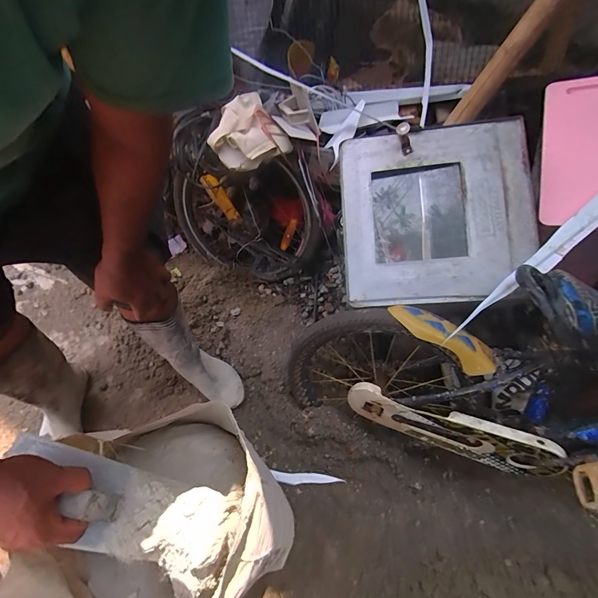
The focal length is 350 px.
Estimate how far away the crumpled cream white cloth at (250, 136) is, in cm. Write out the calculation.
Edges: (225, 104), (265, 161)
True span ~ 16.8 cm
Span in pixels = sqrt((265 - 225)**2 + (161 - 104)**2) = 70 px
Depth = focal length * true span / span in pixels = 350 * 16.8 / 70 = 84.0 cm
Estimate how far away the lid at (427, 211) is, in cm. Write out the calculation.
Edges: (341, 211), (535, 211)
True span ~ 39.9 cm
Span in pixels = 535 - 341 = 194 px
Depth = focal length * true span / span in pixels = 350 * 39.9 / 194 = 72.0 cm
